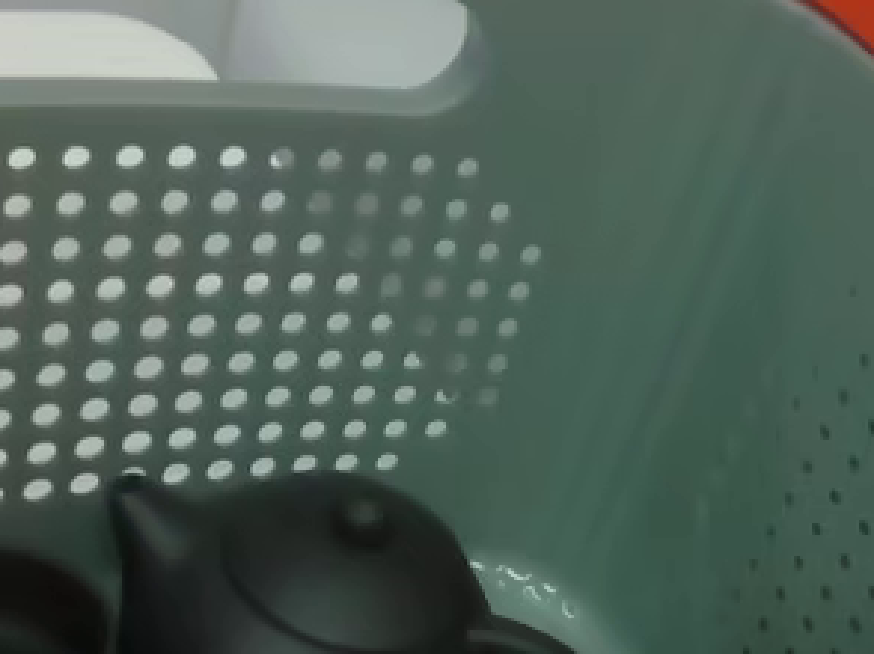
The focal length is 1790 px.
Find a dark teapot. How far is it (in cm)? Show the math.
Position in the image: (313, 628)
Opposite edges: (119, 642), (541, 635)
Size in pixels = sqrt((541 - 119)^2 + (642 - 635)^2) = 422 px
True size: about 8.9 cm
Distance = focal length * true size / size in pixels = 1790 * 8.9 / 422 = 37.8 cm
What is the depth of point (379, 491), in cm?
39.5
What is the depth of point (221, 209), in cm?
35.3
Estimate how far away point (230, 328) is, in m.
0.37
